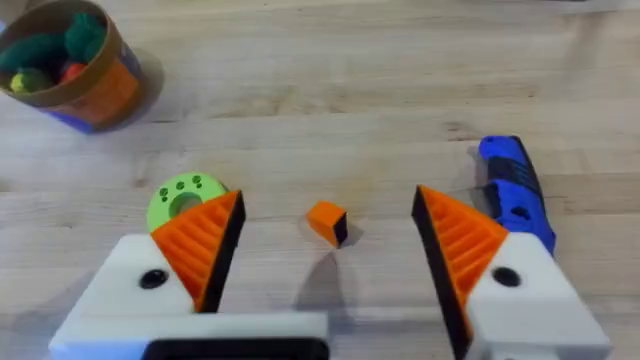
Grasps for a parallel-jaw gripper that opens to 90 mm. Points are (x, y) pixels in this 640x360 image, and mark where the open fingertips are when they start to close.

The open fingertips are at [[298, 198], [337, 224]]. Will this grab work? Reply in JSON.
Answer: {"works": false, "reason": "finger_hits_object"}

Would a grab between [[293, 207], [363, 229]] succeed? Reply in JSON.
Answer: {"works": true}

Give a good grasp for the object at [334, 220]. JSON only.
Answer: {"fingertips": [[312, 236], [341, 201]]}

